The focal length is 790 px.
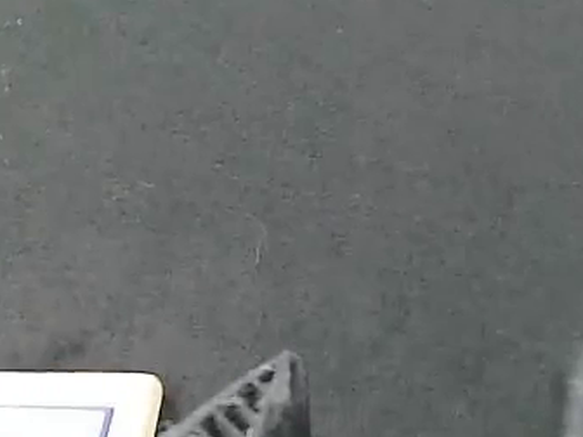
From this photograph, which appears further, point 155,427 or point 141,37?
point 141,37

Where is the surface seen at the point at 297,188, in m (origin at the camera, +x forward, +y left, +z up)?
(0.273, -0.002, 0.010)

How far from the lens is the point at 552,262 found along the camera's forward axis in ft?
0.79

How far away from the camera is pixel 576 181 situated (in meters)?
0.26

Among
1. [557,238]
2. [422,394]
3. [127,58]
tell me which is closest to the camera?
[422,394]

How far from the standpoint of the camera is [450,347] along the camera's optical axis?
226mm

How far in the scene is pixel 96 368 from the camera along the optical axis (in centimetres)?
23.7

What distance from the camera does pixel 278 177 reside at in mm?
277

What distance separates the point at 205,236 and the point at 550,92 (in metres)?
0.14

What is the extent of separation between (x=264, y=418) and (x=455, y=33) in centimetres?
23.8

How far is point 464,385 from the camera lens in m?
0.22

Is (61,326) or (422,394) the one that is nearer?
(422,394)

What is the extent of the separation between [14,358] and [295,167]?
109mm

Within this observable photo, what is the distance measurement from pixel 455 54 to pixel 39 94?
0.16 metres

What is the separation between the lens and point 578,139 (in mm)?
272

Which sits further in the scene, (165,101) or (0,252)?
(165,101)

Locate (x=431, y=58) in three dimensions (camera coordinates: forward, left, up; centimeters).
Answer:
(30.7, -5.4, 6.2)

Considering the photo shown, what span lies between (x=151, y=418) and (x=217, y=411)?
0.379 feet

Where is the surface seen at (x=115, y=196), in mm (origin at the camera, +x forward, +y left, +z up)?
(280, 60, 7)

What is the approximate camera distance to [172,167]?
11.26 inches

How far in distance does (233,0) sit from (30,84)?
0.291ft

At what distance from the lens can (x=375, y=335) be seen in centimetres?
23.2

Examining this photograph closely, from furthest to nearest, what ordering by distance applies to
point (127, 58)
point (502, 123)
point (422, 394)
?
point (127, 58), point (502, 123), point (422, 394)
